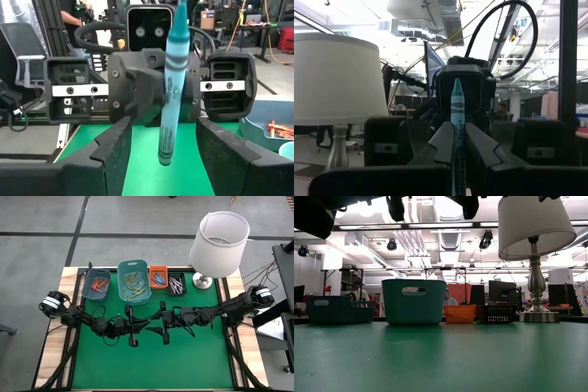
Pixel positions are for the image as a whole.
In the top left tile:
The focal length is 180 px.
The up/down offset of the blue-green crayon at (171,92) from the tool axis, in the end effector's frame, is 2.9 centimeters up.
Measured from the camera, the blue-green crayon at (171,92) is 8.2 centimeters away.
